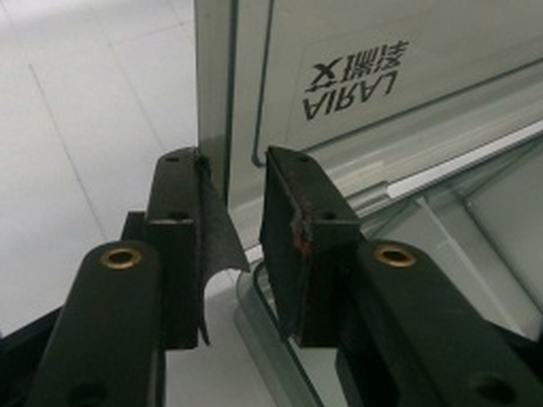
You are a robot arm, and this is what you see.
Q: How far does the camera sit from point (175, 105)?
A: approximately 16.7 cm
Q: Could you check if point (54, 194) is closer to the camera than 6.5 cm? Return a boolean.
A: false
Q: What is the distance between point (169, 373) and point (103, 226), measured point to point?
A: approximately 5.0 cm
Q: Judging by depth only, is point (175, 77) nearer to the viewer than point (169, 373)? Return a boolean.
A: false
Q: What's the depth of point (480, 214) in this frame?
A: approximately 17.0 cm
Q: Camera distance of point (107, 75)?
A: approximately 16.6 cm
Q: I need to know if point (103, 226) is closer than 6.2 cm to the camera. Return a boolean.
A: false
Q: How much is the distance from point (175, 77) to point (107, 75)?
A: approximately 2.5 cm
